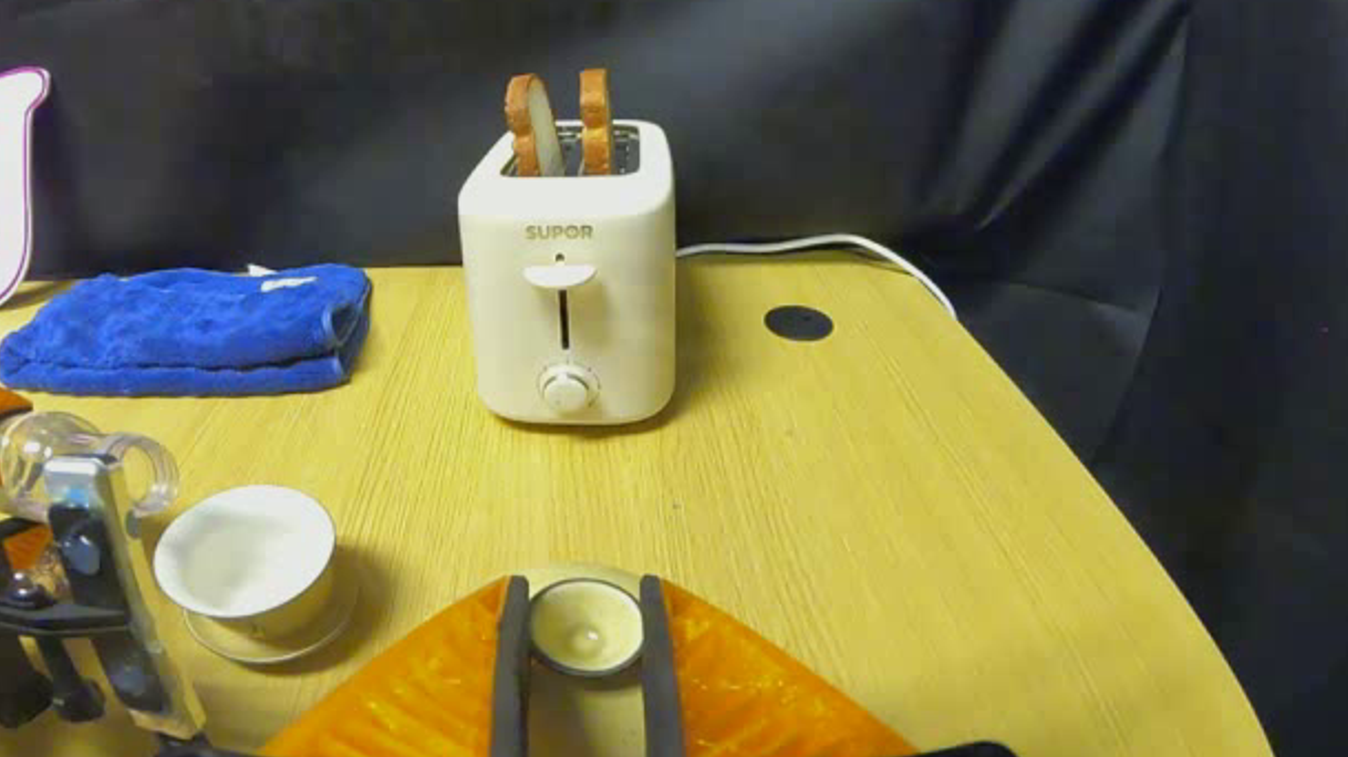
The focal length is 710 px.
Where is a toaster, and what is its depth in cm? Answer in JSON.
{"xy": [558, 231], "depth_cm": 38.8}
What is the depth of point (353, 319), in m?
0.579
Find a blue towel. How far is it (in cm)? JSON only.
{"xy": [187, 330], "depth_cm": 54.6}
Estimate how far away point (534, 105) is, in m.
0.474
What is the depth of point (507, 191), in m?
0.407
